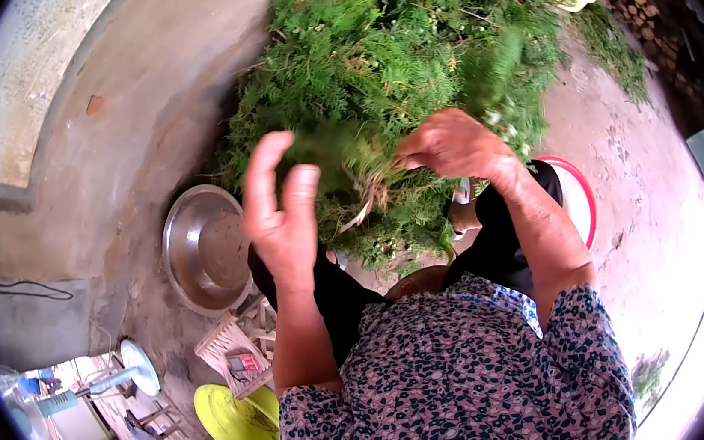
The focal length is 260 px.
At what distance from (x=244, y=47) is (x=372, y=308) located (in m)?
0.935

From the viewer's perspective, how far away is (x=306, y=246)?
0.235 meters

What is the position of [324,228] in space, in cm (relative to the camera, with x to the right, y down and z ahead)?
(-7.0, 2.2, 66.1)

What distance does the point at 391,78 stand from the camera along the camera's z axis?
56.2 centimetres

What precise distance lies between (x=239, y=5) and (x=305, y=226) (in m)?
0.864

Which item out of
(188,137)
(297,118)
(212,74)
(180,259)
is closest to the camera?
(297,118)

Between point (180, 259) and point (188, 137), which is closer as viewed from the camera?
point (188, 137)

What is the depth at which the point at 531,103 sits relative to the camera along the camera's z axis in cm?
72.7

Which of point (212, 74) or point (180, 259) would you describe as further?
point (180, 259)

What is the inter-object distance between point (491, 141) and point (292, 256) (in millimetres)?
221

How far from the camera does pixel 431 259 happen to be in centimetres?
80.7

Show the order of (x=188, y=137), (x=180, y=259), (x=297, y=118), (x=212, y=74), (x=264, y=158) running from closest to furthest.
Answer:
(x=264, y=158)
(x=297, y=118)
(x=212, y=74)
(x=188, y=137)
(x=180, y=259)

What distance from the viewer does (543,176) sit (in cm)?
35.8

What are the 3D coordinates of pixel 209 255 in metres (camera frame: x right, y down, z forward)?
(-0.596, 0.152, 0.980)

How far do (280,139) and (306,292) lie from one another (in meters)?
0.151

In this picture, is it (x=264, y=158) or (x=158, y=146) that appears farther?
(x=158, y=146)

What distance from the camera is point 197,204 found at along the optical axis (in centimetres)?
94.8

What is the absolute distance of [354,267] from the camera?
864 mm

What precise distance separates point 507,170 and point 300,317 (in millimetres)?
264

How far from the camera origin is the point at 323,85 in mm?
491

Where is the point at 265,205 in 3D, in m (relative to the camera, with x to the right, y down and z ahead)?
(-0.074, -0.012, 0.216)

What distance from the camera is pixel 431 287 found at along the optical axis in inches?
20.45

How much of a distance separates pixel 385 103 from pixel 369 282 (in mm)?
561
